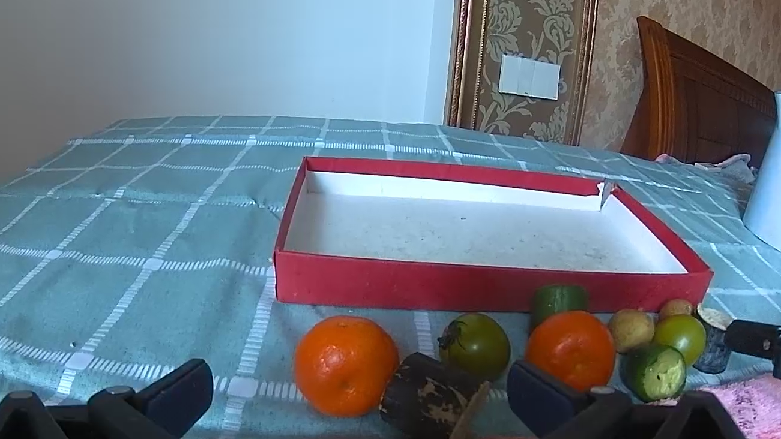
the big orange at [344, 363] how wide About 1.5 in
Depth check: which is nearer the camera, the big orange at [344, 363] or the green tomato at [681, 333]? The big orange
